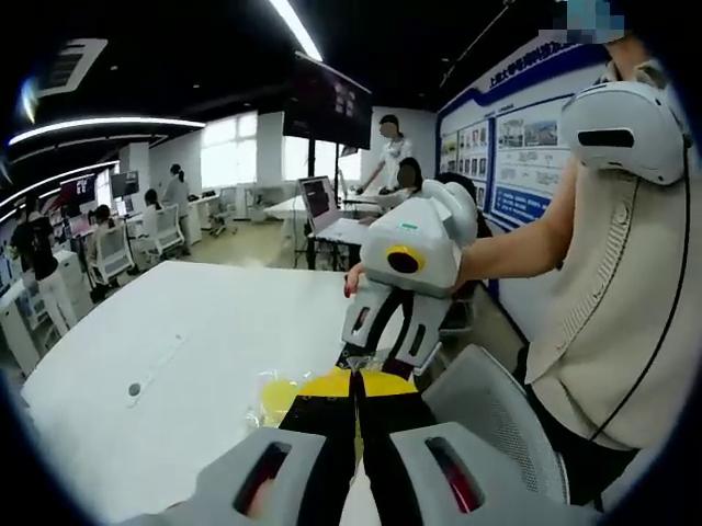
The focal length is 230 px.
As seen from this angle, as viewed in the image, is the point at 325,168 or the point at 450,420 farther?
the point at 325,168

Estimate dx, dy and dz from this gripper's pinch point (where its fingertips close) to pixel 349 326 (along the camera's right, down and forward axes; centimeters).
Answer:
(-0.2, 0.1, 6.1)

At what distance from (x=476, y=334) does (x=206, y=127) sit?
6550 mm

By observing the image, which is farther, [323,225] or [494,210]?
[494,210]

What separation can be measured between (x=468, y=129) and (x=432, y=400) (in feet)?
10.72

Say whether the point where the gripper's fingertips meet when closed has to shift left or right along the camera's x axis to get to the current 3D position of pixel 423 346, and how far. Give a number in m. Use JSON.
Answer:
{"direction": "right", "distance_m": 0.057}

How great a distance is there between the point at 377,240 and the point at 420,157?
467.5 centimetres

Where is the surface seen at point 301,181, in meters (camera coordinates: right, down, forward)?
(-0.220, -0.335, 0.890)

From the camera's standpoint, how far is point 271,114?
13.579ft

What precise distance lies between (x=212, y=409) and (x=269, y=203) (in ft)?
16.38

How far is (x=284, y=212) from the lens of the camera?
218.7cm

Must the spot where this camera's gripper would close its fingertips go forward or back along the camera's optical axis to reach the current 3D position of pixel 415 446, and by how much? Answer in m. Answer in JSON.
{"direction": "back", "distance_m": 0.078}

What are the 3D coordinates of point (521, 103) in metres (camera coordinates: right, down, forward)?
(1.466, -1.409, 1.270)

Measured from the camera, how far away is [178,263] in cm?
92.2

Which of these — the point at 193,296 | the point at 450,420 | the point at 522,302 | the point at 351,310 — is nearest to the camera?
the point at 351,310

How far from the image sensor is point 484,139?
2.12 m

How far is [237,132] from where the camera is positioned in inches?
166.19

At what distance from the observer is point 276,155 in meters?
4.46

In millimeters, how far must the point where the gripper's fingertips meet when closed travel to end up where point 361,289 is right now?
78

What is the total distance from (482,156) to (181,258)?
4437mm

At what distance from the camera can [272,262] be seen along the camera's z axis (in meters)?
2.90

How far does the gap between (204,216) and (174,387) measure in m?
4.72

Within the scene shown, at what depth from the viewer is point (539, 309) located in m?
1.35

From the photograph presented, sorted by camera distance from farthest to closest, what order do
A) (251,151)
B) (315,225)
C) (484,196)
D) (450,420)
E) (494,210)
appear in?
(251,151)
(484,196)
(494,210)
(315,225)
(450,420)

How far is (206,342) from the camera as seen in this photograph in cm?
48.0

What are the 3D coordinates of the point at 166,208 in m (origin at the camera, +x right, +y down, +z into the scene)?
(-2.346, -0.680, 2.120)
